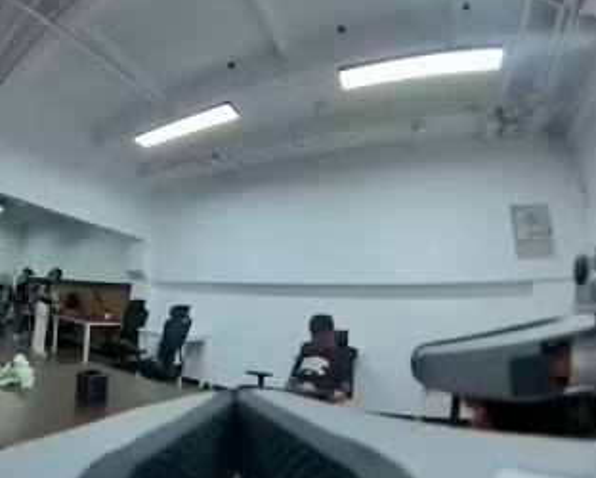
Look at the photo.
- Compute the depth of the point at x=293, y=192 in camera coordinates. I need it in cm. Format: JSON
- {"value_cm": 373}
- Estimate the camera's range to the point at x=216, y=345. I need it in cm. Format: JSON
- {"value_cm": 370}
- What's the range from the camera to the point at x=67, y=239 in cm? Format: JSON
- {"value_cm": 491}
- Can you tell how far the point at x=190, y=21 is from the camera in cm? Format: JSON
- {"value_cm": 209}
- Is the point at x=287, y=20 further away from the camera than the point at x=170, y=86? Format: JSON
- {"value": false}
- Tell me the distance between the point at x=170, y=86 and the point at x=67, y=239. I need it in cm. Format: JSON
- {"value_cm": 447}
